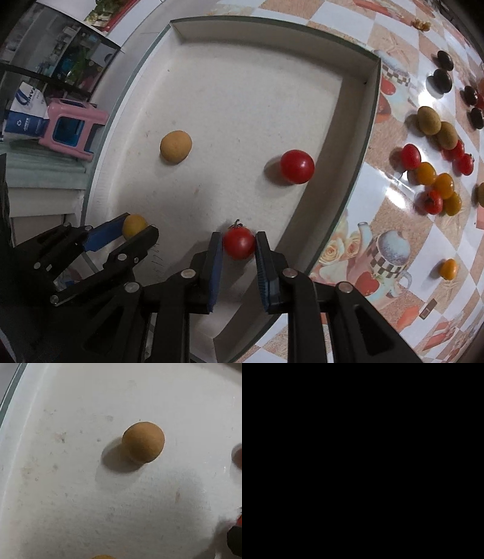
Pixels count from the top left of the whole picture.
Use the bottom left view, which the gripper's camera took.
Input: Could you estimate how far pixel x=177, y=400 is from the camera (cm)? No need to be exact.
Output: I'd estimate 16 centimetres.
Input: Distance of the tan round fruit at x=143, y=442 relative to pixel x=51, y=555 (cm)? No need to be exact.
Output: I'd say 9 centimetres.
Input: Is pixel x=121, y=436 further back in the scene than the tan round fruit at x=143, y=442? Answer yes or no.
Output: yes
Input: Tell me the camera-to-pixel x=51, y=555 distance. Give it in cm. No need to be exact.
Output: 12 centimetres from the camera.
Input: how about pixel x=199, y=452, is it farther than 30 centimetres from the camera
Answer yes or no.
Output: no
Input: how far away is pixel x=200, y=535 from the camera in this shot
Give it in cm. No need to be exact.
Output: I'd say 13 centimetres.
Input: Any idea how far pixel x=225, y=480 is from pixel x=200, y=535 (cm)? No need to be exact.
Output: Around 4 centimetres, point to point.
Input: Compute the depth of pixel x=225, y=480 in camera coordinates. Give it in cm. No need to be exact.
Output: The camera is 14 centimetres from pixel x=225, y=480.
